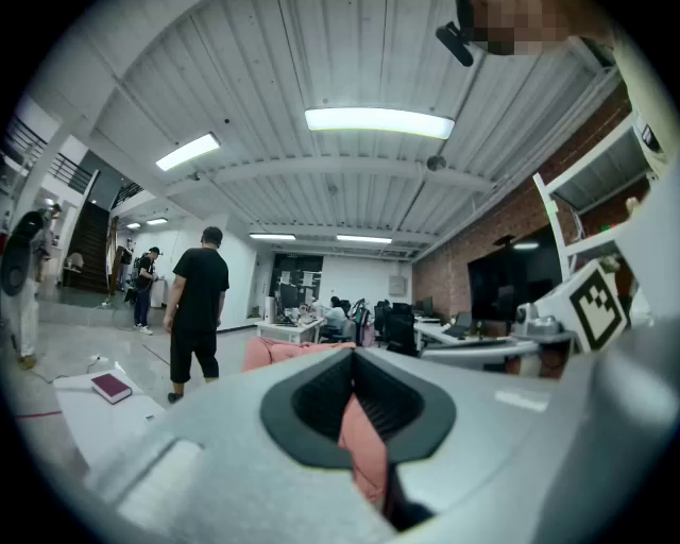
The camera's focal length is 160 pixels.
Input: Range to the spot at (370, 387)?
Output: About 88 mm
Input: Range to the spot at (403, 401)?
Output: About 63 mm
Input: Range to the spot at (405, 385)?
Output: About 62 mm
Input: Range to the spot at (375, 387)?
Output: About 83 mm
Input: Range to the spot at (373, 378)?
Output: About 86 mm
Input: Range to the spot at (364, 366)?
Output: About 94 mm
